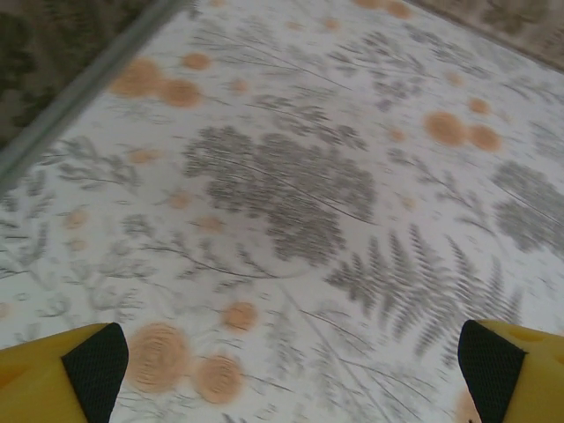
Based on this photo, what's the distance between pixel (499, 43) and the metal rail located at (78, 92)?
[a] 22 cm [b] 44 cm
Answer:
b
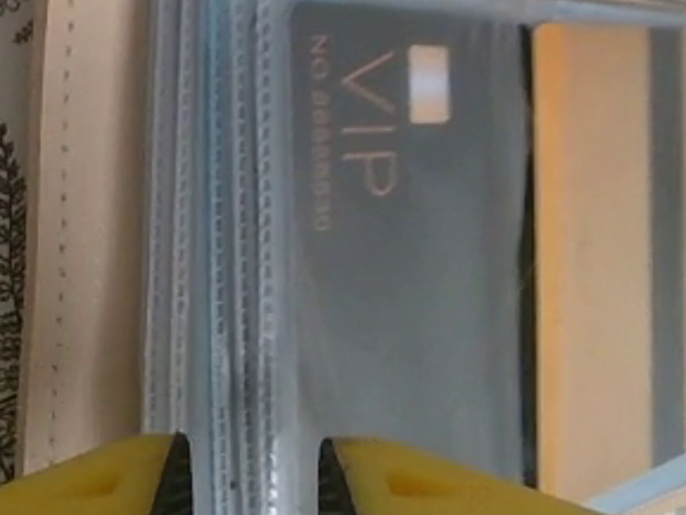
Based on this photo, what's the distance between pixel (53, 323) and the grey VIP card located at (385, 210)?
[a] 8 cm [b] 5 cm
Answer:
b
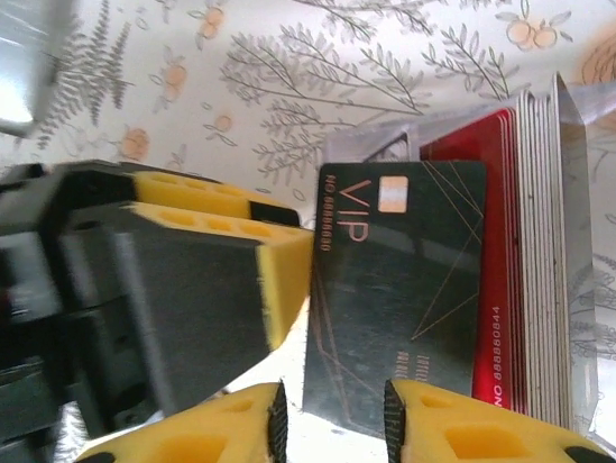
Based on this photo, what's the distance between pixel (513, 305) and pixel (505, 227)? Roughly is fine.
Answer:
2 cm.
